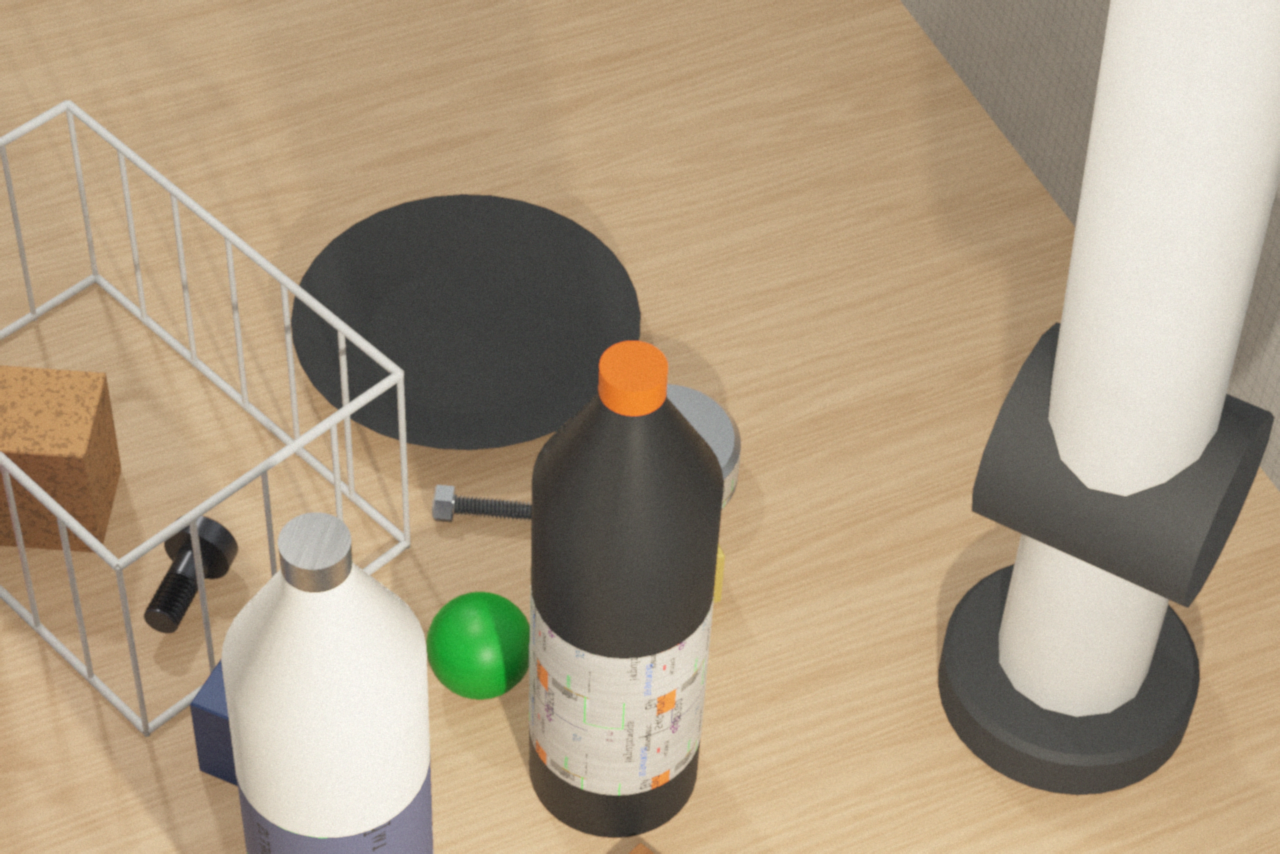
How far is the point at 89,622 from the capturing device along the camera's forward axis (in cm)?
149.9

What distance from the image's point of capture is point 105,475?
152.5cm

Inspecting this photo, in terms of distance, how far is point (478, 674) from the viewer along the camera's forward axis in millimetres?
1438

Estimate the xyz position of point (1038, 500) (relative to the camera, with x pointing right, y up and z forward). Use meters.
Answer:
(0.188, -0.035, 1.319)

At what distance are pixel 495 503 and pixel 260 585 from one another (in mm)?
137

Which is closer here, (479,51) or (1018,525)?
(1018,525)

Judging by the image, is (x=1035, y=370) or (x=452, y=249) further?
(x=452, y=249)

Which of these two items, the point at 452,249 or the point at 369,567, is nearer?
the point at 369,567

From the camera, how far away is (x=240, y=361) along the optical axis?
1.569m

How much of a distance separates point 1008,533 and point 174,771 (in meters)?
0.478

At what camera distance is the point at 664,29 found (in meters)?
1.829

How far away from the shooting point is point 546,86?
1.789 metres

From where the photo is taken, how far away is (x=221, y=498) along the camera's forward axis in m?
1.373

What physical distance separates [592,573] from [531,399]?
359mm

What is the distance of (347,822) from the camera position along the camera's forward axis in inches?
48.36

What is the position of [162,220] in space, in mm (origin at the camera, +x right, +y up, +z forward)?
(-291, 126, 1698)

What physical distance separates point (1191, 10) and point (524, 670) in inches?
22.65

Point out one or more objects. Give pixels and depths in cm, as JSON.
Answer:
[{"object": "plate", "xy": [466, 318], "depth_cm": 164.8}, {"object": "ball", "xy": [479, 645], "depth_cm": 143.5}]
